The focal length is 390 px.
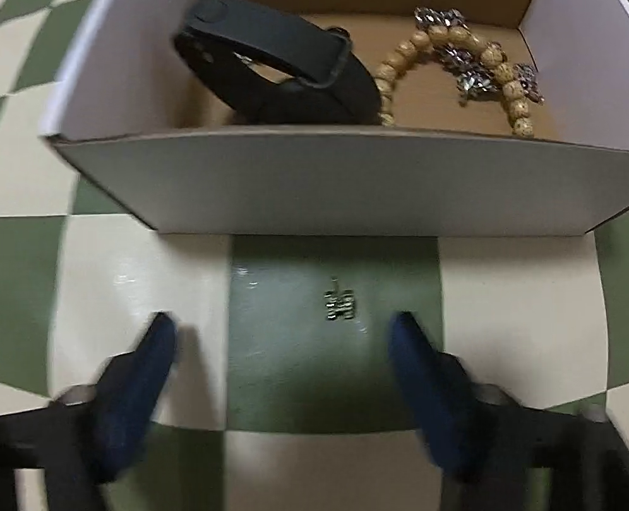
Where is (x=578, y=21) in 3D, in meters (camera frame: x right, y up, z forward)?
(0.112, 0.090, 0.110)

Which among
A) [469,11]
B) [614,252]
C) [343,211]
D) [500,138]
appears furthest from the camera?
[469,11]

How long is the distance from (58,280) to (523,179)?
0.166 m

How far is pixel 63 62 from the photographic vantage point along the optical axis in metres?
0.163

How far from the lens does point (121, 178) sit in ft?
0.294

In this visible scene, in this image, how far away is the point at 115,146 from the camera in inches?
2.89

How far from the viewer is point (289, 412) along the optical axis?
122 millimetres

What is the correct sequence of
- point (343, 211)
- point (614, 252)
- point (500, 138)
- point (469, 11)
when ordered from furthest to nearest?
point (469, 11) → point (614, 252) → point (343, 211) → point (500, 138)

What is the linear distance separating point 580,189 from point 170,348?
4.98 inches

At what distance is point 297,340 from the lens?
0.128 m

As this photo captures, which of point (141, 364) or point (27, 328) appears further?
point (27, 328)

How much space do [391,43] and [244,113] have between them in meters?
0.079

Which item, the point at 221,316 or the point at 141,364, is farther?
the point at 221,316

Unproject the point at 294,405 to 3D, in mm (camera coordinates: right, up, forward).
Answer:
(-6, -50, 122)

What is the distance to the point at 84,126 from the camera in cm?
8.1

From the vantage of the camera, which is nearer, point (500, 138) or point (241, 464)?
point (500, 138)

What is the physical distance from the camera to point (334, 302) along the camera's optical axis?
130 mm

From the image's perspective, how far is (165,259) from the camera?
13.5 cm

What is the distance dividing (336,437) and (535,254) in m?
0.098

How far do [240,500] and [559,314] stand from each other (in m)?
0.133

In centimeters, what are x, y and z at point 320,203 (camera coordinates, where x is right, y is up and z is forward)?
(0.2, 1.4, 10.4)

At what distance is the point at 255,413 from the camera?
0.122 metres

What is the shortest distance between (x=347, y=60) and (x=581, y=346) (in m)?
0.135
